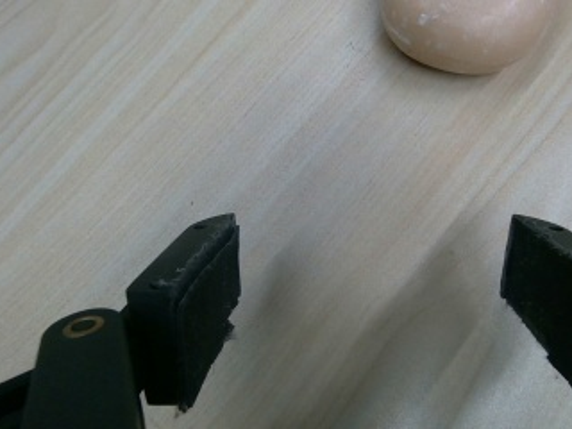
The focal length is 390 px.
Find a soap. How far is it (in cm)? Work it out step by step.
Pixel: (463, 34)
Opposite edges: (388, 37), (537, 37)
Size in the image = 537 - 388 = 149 px
Physical size ≈ 4.4 cm
Distance = focal length * physical size / size in the image = 390 * 4.4 / 149 = 11.5 cm
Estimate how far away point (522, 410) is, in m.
0.11
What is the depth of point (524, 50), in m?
0.12
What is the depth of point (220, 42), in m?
0.14
